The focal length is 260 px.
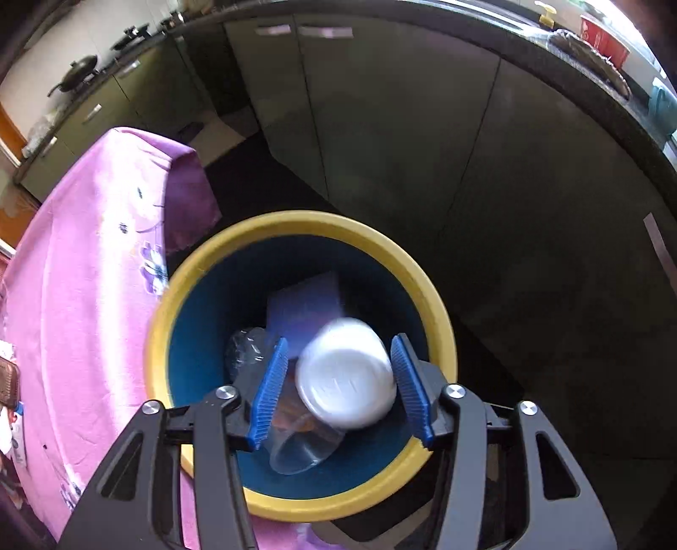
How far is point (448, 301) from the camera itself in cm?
69.8

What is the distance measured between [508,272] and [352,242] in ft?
1.253

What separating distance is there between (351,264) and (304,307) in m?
0.058

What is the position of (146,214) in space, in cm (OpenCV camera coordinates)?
(-21.5, -7.4, 23.1)

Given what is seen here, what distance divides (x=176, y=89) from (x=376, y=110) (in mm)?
1499

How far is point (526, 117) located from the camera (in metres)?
0.199

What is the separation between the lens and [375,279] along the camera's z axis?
8.26 inches

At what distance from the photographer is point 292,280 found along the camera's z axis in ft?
0.841

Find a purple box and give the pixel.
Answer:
(305, 305)

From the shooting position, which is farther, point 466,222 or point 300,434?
point 466,222

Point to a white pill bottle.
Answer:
(347, 377)

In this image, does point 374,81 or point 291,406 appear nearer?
point 291,406

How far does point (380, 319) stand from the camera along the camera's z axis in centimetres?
23.2

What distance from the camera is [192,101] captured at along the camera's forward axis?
3.896 feet

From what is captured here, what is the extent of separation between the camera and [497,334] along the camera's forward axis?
57.8 cm

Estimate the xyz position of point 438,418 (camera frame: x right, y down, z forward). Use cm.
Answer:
(3.2, 4.3, 6.8)

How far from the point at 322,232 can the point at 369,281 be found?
0.187 ft

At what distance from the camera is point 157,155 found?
275mm

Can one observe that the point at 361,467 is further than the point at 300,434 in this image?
No

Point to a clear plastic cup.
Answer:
(296,453)
